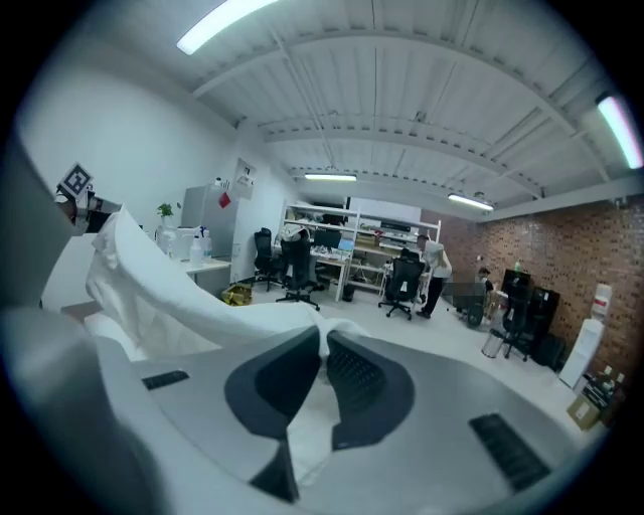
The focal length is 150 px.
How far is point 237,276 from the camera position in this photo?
2.435 meters

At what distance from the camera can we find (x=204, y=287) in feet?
4.904

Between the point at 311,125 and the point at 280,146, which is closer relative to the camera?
the point at 311,125

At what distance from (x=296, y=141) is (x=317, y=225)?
1863mm

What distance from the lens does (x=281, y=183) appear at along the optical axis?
3488 mm

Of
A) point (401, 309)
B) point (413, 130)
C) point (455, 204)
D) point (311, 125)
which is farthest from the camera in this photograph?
point (455, 204)

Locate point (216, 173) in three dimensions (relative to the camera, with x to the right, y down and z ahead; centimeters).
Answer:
(-158.5, -122.5, 178.8)

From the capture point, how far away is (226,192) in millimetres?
1564

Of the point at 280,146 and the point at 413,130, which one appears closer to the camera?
the point at 413,130

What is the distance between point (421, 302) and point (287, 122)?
14.577ft

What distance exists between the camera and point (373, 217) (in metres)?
3.496

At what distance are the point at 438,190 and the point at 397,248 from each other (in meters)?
1.790

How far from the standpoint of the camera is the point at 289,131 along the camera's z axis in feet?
7.085

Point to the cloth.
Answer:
(192, 303)

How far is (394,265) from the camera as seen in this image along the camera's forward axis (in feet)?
7.636

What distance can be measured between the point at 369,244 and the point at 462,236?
340.4 centimetres

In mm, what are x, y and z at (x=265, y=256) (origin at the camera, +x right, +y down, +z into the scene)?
(-1059, 11, 2598)

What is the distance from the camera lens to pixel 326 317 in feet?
6.739
